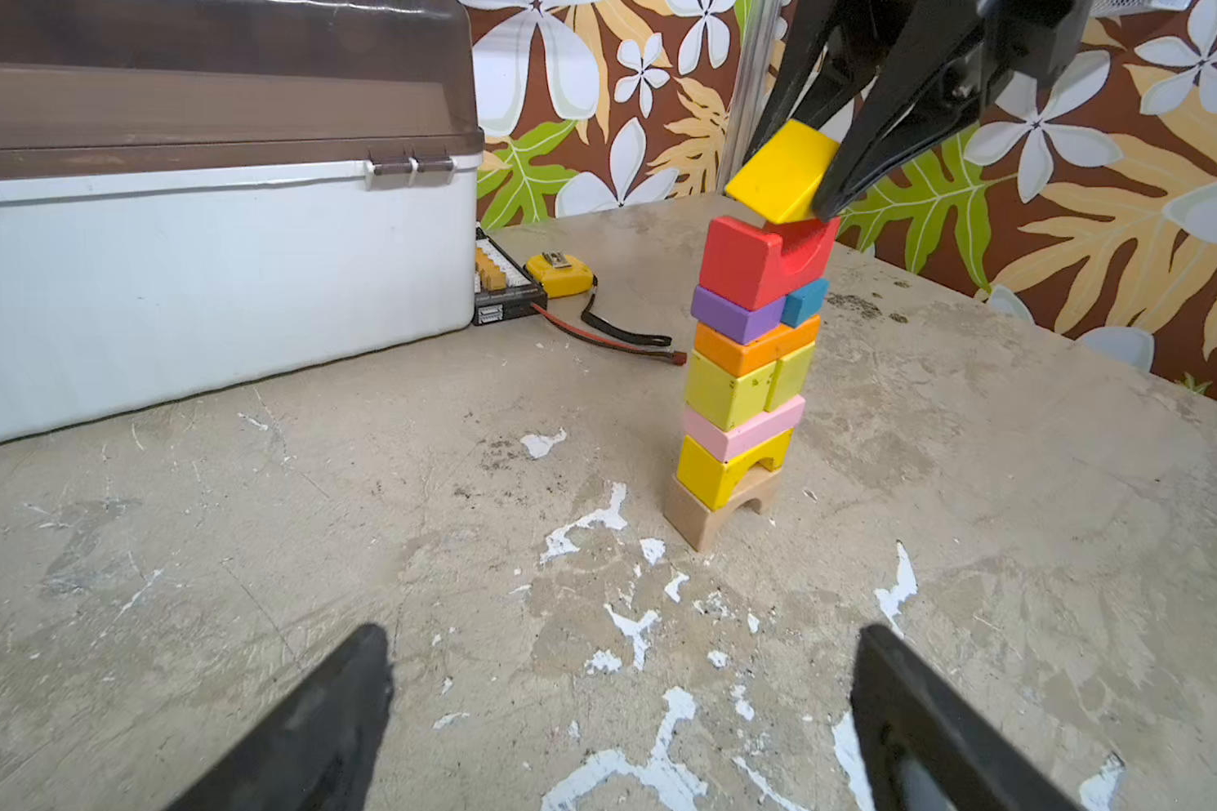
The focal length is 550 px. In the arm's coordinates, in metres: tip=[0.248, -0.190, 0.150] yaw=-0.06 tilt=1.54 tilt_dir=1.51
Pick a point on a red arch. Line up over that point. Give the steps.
Red arch: at (762, 261)
Spot straight below the gripper: below the picture
Gap right in the picture ≈ 0.056 m
Gap up in the picture ≈ 0.148 m
Picture right, in the arm's axes = (cos(yaw), sin(yaw)) = (cos(-0.06), sin(-0.06)) = (0.998, -0.060)
Picture up, in the arm's axes = (-sin(yaw), cos(yaw)) = (0.060, 0.998)
Move = gap right × picture right + gap up × picture up = 0.056 × (0.998, -0.060) + 0.148 × (0.060, 0.998) = (0.065, 0.144) m
New position = tip + move = (0.248, -0.190) + (0.065, 0.144) = (0.313, -0.046) m
Length of the move = √(0.065² + 0.144²) = 0.158 m
Lined up already (within 0.02 m)? 0.158 ≥ 0.02, so no
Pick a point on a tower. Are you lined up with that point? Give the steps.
Tower: at (740, 388)
Spot straight below the gripper: below the picture
Gap right in the picture ≈ 0.060 m
Gap up in the picture ≈ 0.149 m
Picture right, in the arm's axes = (cos(yaw), sin(yaw)) = (cos(-0.06), sin(-0.06)) = (0.998, -0.060)
Picture up, in the arm's axes = (-sin(yaw), cos(yaw)) = (0.060, 0.998)
Move = gap right × picture right + gap up × picture up = 0.060 × (0.998, -0.060) + 0.149 × (0.060, 0.998) = (0.069, 0.145) m
New position = tip + move = (0.248, -0.190) + (0.069, 0.145) = (0.317, -0.045) m
Length of the move = √(0.069² + 0.145²) = 0.161 m
Lined up (within 0.02 m)? 0.161 ≥ 0.02, so no
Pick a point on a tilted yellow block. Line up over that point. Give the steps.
Tilted yellow block: at (778, 171)
Spot straight below the gripper: below the picture
Gap right in the picture ≈ 0.060 m
Gap up in the picture ≈ 0.165 m
Picture right, in the arm's axes = (cos(yaw), sin(yaw)) = (cos(-0.06), sin(-0.06)) = (0.998, -0.060)
Picture up, in the arm's axes = (-sin(yaw), cos(yaw)) = (0.060, 0.998)
Move = gap right × picture right + gap up × picture up = 0.060 × (0.998, -0.060) + 0.165 × (0.060, 0.998) = (0.070, 0.161) m
New position = tip + move = (0.248, -0.190) + (0.070, 0.161) = (0.318, -0.029) m
Length of the move = √(0.070² + 0.161²) = 0.176 m
Lined up already (within 0.02 m)? 0.176 ≥ 0.02, so no
